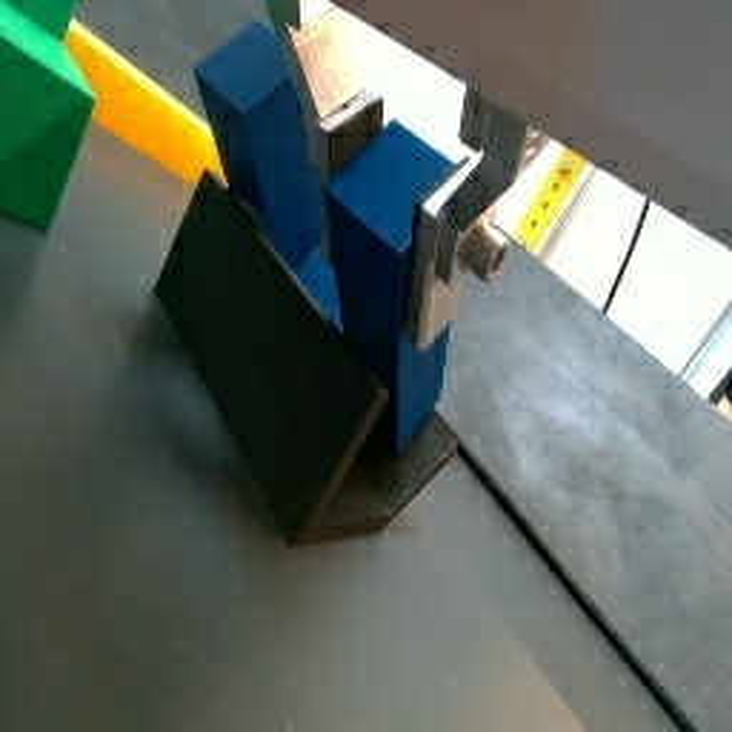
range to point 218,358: 173 mm.
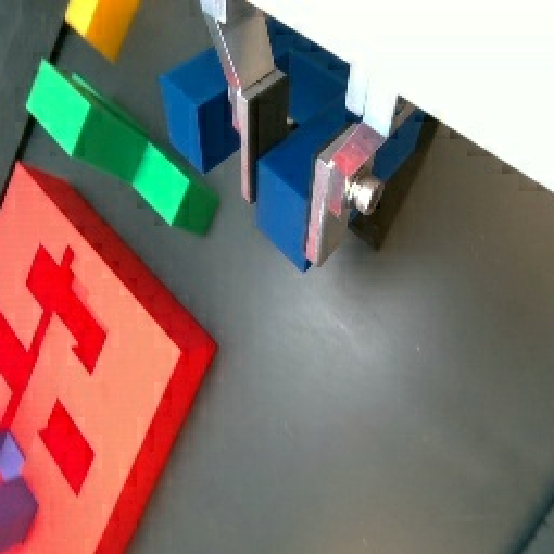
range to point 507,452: 214 mm.
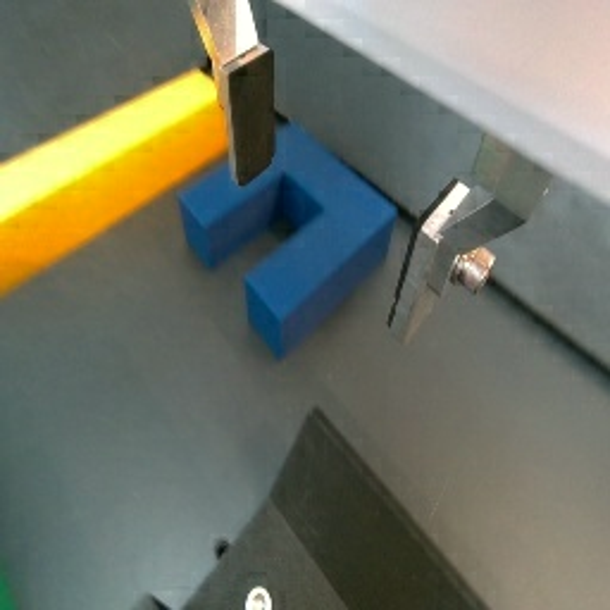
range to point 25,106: 281 mm.
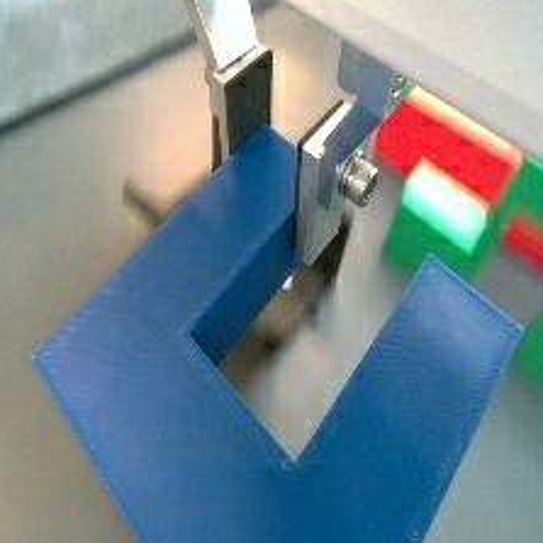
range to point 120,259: 259 mm.
